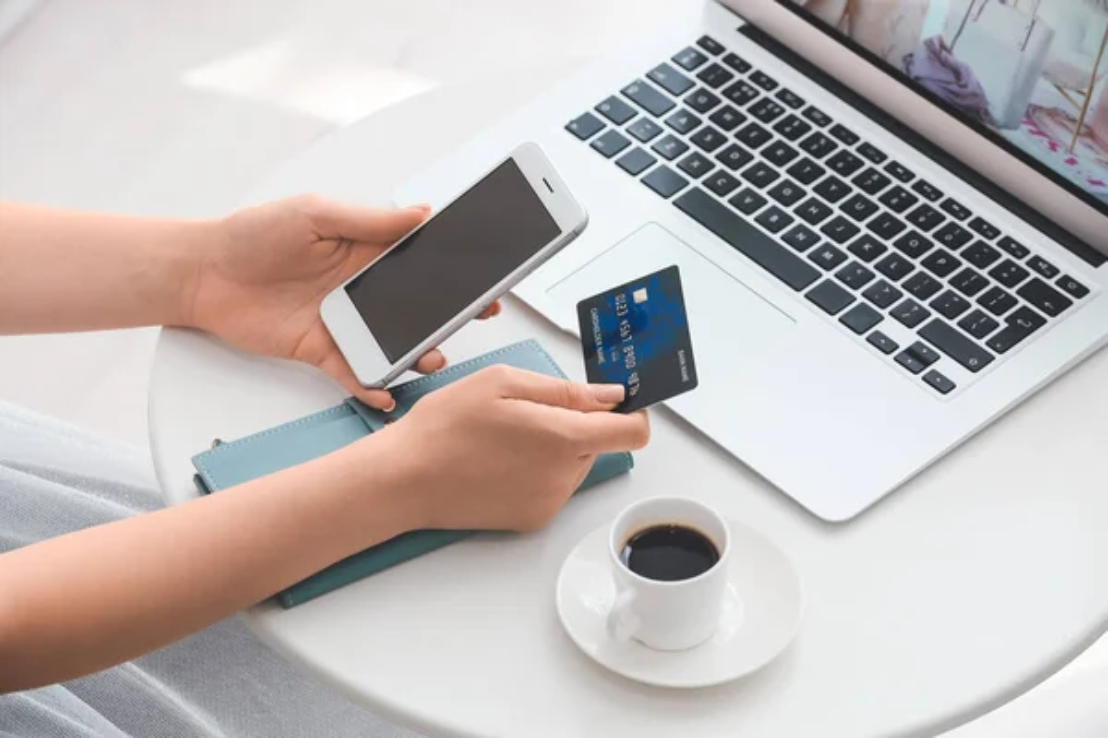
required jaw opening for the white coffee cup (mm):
56
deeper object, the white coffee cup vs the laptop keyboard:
laptop keyboard
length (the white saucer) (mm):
120
